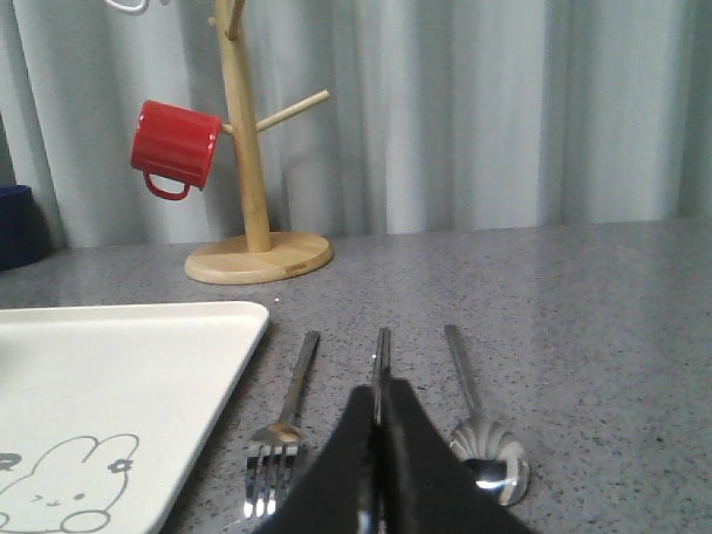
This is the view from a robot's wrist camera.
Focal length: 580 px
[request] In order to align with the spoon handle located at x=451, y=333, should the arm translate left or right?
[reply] Relative to my fingers, the spoon handle located at x=451, y=333 is on my right.
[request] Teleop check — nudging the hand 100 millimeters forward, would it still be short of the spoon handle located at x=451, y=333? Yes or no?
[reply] Yes
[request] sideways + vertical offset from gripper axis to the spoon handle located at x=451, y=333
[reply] To center the spoon handle located at x=451, y=333 on the tool axis, the gripper moves 52 millimeters to the right and 116 millimeters down.
